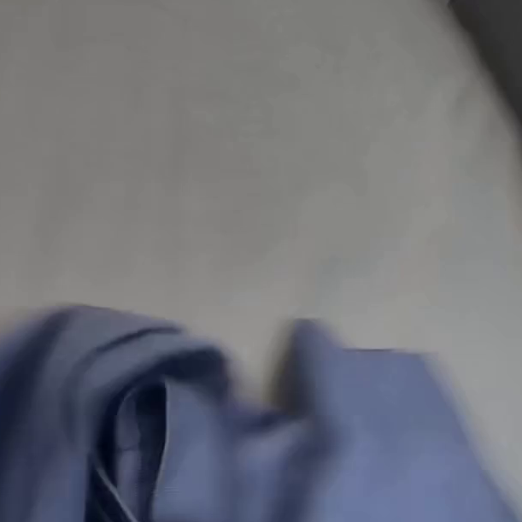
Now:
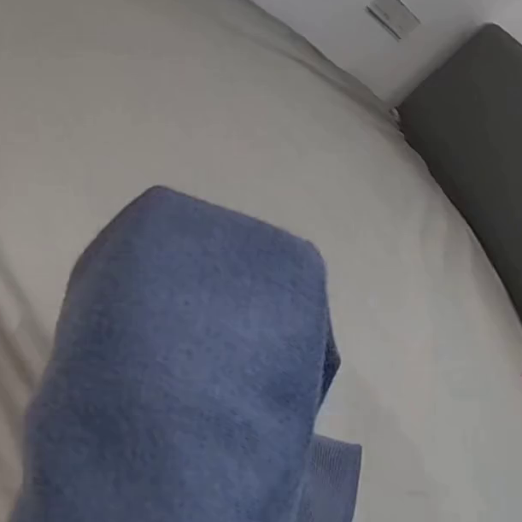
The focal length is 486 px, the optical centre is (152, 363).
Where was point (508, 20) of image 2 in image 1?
out of view
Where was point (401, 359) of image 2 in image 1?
[393, 232]
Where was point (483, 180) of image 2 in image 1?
out of view
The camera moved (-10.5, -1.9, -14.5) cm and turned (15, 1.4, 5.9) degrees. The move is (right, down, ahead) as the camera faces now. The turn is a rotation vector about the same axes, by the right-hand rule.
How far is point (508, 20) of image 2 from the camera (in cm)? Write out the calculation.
Same point in image 1: out of view, so can't triangulate
Estimated depth: about 101.7 cm
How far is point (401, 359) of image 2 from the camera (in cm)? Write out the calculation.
Same point in image 1: (393, 232)
Lens distortion: too large to triangulate
Estimated depth: about 43.7 cm
